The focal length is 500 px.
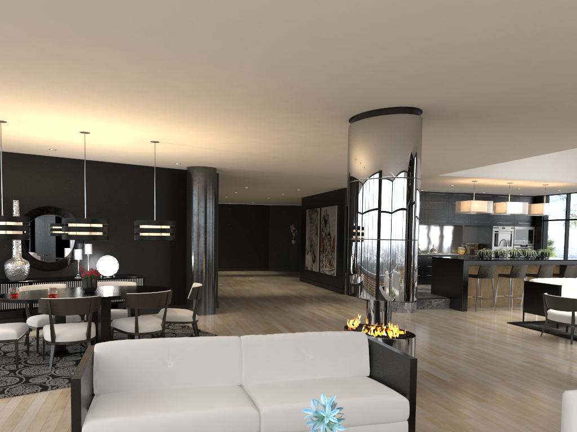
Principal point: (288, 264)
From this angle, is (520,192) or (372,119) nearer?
(372,119)

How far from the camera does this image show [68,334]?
5.44 meters

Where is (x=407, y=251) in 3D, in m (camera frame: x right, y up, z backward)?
(1.13, 0.12, -4.74)

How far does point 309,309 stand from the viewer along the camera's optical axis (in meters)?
10.1

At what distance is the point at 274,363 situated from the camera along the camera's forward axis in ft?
11.4

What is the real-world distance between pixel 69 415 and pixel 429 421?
2.97m

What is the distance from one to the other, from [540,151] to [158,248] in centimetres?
653

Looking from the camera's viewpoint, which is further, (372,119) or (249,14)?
(372,119)

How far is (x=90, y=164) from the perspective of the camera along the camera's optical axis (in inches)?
333

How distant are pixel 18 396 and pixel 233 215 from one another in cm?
1591

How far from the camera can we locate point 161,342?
333 centimetres

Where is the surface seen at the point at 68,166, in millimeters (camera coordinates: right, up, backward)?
(-3646, 1616, -8242)

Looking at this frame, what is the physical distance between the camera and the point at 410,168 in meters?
4.70

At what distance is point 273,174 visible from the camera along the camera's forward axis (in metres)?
10.1

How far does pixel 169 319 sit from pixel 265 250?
46.0 feet

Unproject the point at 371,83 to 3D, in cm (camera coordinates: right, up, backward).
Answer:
(66, 144, -397)

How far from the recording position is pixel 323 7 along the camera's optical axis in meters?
2.66

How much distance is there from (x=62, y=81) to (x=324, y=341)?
297cm

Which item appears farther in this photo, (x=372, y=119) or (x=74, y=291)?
(x=74, y=291)

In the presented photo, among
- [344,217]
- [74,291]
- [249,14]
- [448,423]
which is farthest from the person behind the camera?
[344,217]

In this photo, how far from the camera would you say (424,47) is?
3.20 metres

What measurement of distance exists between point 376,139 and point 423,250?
9.83 m

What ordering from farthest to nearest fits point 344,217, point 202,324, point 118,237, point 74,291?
point 344,217 > point 118,237 > point 202,324 > point 74,291
